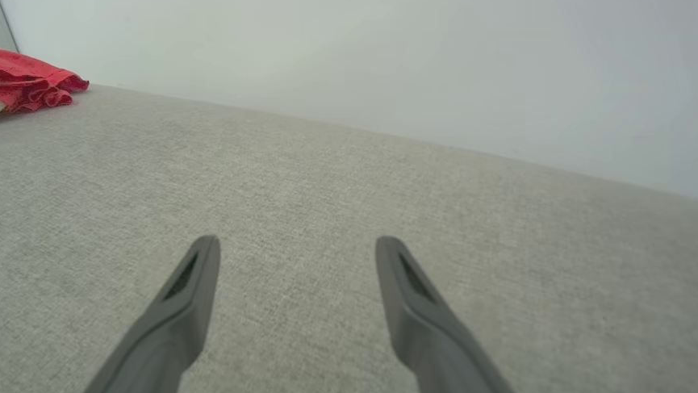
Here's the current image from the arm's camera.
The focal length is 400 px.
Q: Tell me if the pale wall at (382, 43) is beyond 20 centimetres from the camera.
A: Yes.
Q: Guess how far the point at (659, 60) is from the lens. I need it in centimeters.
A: 40.3 centimetres.
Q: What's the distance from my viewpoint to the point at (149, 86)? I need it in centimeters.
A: 63.4 centimetres.
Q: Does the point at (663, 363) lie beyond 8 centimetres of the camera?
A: Yes.
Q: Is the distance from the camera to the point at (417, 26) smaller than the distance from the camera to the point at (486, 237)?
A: No.
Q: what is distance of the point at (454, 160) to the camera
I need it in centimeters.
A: 30.3 centimetres.
